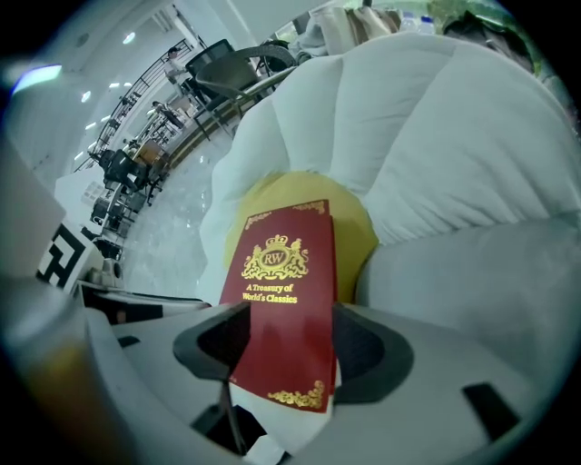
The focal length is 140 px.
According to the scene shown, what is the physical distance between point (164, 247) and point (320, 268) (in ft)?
4.875

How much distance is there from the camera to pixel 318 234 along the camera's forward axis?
177 mm

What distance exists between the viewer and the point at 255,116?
355mm

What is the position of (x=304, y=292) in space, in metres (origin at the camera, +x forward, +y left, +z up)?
(0.146, -0.016, -0.065)

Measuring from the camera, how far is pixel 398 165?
16.3 centimetres

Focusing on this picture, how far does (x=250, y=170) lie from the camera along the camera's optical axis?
38.7 cm

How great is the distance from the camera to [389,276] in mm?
173

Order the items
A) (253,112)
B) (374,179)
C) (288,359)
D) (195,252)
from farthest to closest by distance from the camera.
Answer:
(195,252) → (253,112) → (374,179) → (288,359)

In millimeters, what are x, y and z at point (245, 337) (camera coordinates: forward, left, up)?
(92, 35, -82)

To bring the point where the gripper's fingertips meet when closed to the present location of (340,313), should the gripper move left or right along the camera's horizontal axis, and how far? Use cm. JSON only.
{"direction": "right", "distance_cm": 4.3}

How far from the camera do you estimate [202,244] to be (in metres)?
0.458

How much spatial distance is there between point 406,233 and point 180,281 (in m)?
1.130

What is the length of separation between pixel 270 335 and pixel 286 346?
2.4 cm

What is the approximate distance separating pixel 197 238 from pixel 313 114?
36.27 inches

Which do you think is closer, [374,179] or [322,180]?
[374,179]

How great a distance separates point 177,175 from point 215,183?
6.367ft

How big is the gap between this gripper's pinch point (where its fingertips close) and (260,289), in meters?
0.073

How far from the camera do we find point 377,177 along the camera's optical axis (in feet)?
0.717

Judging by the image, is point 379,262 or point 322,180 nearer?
point 379,262

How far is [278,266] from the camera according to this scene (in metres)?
0.178

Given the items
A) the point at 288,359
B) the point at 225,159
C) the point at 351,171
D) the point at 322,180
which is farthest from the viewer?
the point at 225,159

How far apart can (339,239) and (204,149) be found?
212.3 cm

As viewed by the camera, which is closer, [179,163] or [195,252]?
[195,252]

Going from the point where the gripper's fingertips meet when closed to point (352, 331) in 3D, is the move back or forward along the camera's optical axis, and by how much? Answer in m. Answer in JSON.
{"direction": "back", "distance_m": 0.036}

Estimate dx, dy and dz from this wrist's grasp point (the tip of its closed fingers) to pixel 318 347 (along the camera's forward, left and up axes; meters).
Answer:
(0.010, -0.036, -0.064)

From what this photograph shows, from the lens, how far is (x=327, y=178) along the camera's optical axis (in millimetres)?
322

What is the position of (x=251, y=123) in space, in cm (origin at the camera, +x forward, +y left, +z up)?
(36.2, 12.3, 35.9)
